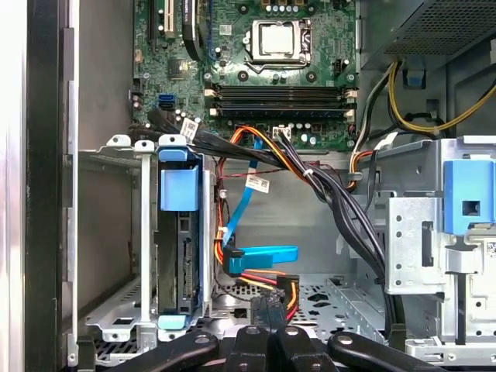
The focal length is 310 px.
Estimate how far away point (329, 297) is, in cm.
30.1
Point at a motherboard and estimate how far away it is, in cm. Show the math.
Pixel: (267, 65)
Opposite edges: (134, 71), (358, 75)
Span in the image = √((358 − 134)² + (75 − 71)²) = 224 px
Actual span ≈ 24.5 cm
Distance = focal length × actual span / span in the image = 310 × 24.5 / 224 = 33.9 cm
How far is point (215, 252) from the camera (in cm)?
25.6
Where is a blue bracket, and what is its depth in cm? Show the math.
Pixel: (469, 178)
Opposite edges: (470, 160), (470, 224)
Span in the image = 224 − 160 = 64 px
Actual span ≈ 3.8 cm
Distance = focal length × actual span / span in the image = 310 × 3.8 / 64 = 18.4 cm
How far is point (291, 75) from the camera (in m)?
0.335
